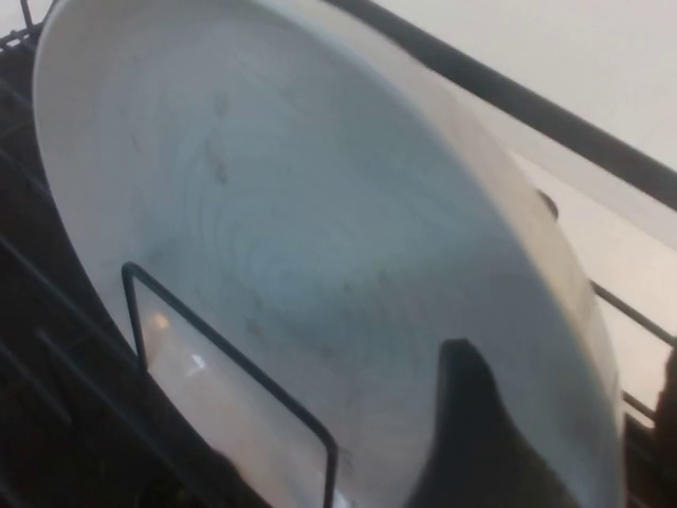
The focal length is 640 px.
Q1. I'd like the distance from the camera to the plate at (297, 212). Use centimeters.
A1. 16.1 centimetres

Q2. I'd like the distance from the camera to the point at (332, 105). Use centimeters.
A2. 12.5 centimetres

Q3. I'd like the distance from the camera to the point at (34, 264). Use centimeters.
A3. 27.5 centimetres

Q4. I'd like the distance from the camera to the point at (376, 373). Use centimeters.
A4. 17.5 centimetres

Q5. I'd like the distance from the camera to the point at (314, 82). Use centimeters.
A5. 12.3 centimetres

